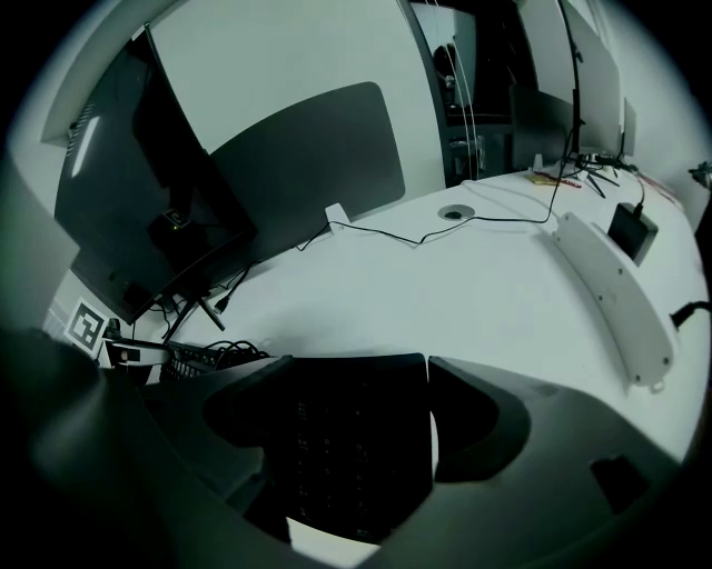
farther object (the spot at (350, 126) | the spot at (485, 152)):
the spot at (485, 152)
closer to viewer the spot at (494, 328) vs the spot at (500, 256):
the spot at (494, 328)
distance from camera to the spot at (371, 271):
235 mm
